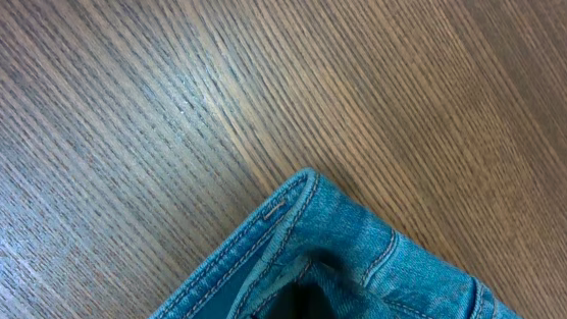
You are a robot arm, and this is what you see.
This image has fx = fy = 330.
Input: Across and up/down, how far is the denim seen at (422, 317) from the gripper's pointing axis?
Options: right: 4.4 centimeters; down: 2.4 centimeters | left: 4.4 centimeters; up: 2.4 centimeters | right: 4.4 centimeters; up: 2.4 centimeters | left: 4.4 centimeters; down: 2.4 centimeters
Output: right: 4.4 centimeters; down: 2.4 centimeters
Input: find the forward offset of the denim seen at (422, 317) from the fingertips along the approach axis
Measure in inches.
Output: 0.6 inches.
